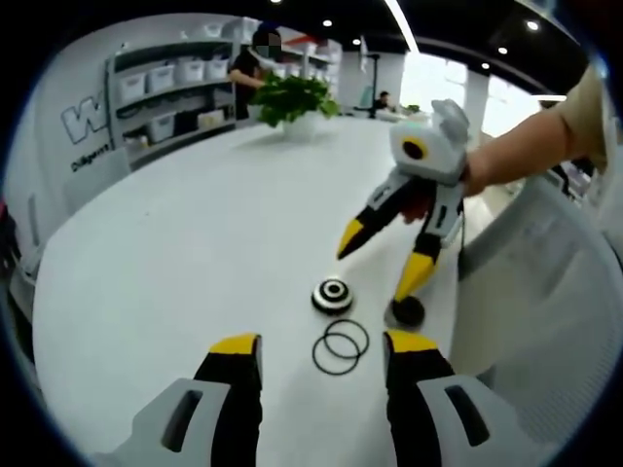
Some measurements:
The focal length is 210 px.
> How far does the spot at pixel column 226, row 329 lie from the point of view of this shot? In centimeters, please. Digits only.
18.5
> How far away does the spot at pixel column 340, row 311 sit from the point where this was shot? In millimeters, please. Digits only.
200
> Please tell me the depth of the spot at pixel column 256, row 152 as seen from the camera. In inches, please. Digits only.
25.7
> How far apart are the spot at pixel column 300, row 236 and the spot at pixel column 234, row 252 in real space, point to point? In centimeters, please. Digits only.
9.9
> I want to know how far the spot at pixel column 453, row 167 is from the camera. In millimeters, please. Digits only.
153
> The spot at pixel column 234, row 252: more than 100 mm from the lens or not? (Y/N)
Y
